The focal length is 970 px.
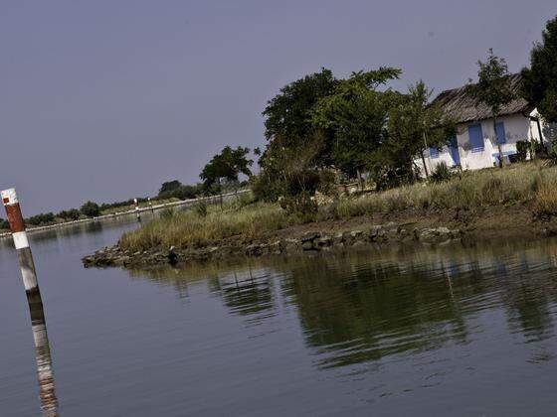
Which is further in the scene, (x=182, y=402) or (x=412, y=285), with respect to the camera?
(x=412, y=285)

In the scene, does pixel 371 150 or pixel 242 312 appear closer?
pixel 242 312

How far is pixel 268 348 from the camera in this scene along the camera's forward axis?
1485 centimetres

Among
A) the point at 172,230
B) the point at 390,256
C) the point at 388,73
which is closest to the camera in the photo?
the point at 390,256

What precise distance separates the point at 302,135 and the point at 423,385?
4636 cm

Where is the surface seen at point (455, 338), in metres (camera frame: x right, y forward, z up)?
(2.39, 13.17, -1.76)

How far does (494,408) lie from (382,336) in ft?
15.4

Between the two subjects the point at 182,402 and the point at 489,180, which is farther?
the point at 489,180

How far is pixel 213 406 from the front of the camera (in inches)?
459

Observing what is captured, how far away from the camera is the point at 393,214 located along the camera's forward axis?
33887mm

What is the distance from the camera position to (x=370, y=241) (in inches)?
1267

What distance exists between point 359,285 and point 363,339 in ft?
22.7

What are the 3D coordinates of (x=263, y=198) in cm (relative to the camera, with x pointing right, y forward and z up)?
(-81, 5078, 55)

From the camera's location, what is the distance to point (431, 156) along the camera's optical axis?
54497 mm

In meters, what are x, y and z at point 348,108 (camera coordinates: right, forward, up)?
(3.39, 46.97, 4.84)

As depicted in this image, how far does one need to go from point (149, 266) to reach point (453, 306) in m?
23.2

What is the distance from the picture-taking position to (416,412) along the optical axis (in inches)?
393

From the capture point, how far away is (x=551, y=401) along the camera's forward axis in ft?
31.5

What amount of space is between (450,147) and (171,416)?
43.6 meters

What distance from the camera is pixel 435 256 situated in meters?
24.9

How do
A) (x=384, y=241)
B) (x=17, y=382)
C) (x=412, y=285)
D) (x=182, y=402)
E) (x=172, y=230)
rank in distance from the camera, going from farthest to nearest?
(x=172, y=230) > (x=384, y=241) > (x=412, y=285) > (x=17, y=382) > (x=182, y=402)

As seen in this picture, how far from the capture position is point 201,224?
4041cm

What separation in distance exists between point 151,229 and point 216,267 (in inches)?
470
